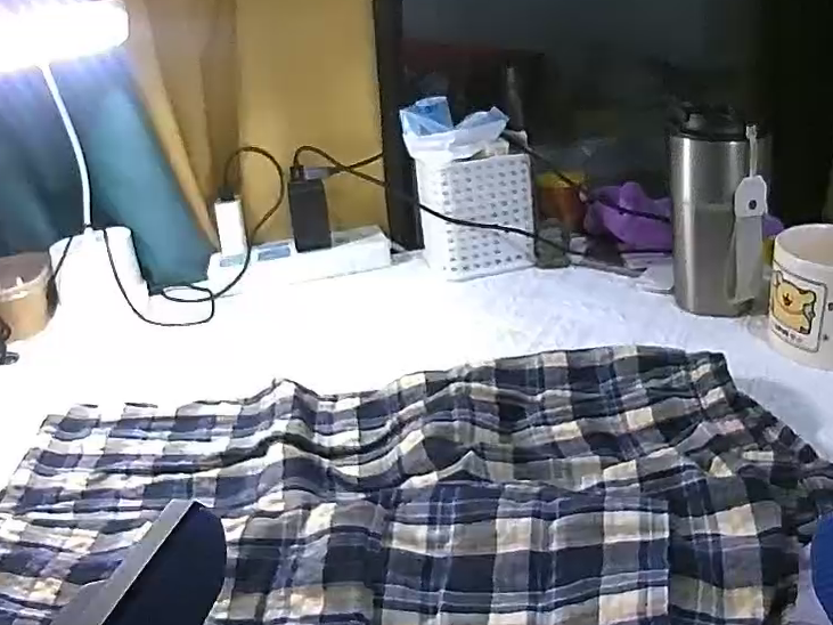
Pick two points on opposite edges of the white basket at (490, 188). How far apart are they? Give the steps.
Actual size ≈ 11.2 cm
Opposite edges: (472, 160), (480, 275)
Apparent size = √((480 − 472)² + (275 − 160)²) = 115 px
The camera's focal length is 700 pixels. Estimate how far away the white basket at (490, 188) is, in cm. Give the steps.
Depth = focal length × actual size ÷ apparent size = 700 × 11.2 ÷ 115 = 68.2 cm
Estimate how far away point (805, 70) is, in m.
0.810
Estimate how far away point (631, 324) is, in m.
0.570
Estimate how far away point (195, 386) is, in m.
0.508
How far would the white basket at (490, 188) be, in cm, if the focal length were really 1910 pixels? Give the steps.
Depth = focal length × actual size ÷ apparent size = 1910 × 11.2 ÷ 115 = 186.0 cm
